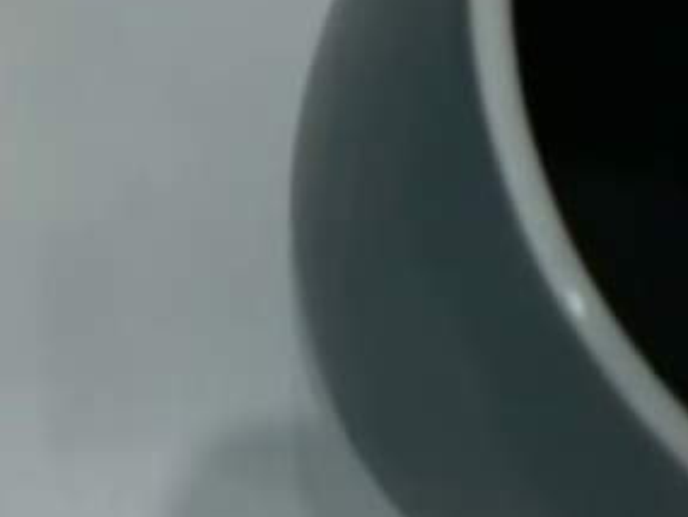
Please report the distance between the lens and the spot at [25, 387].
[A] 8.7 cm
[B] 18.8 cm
B
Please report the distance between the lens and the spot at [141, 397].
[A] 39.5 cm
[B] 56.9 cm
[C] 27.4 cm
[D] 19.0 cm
D
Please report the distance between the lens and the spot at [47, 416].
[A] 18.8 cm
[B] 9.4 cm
A
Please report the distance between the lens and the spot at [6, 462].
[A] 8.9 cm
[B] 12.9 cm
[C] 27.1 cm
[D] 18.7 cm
D
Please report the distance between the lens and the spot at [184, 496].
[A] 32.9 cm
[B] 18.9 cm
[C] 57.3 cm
B
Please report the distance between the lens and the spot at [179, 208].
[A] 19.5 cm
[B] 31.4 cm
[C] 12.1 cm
A
